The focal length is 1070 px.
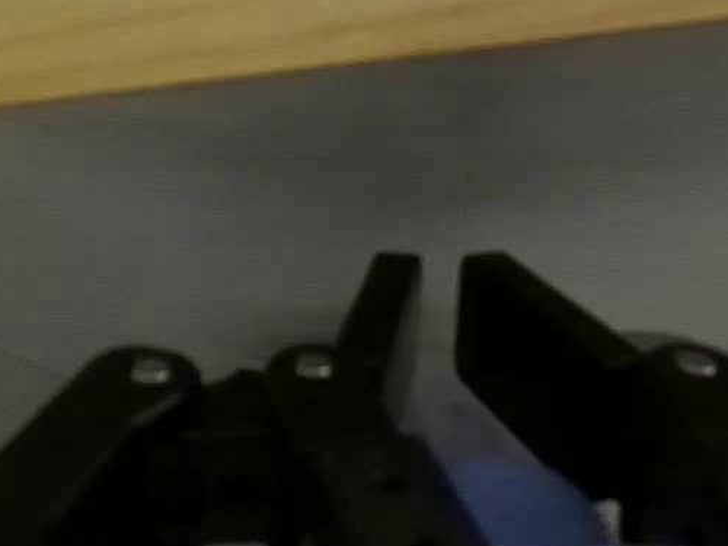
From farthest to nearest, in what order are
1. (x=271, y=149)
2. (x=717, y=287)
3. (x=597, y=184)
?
(x=717, y=287), (x=597, y=184), (x=271, y=149)

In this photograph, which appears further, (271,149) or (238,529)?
(271,149)

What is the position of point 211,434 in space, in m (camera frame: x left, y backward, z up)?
(0.016, -0.112, -0.017)

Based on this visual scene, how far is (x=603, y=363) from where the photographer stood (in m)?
0.131

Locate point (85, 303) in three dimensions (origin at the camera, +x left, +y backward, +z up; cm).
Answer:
(5.9, -22.1, -0.6)

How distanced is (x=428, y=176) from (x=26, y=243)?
7.1cm

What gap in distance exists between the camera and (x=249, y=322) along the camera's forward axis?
0.247 m

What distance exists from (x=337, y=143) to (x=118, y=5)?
0.035m

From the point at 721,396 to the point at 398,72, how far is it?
0.051 m

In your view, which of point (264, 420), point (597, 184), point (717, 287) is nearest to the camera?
point (264, 420)

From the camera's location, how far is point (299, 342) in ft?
0.888

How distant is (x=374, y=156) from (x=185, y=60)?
35mm

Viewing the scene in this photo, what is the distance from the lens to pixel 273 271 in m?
0.206

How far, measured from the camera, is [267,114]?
0.445 ft

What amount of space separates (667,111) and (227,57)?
59 mm

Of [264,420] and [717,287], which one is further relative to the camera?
[717,287]

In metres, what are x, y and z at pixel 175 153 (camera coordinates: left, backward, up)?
(0.026, -0.146, 0.017)

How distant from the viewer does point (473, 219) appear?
18.1 cm

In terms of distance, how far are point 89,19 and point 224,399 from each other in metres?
0.050

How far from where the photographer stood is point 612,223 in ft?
0.616

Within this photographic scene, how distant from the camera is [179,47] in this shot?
0.417 ft

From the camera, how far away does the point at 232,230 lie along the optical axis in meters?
0.180
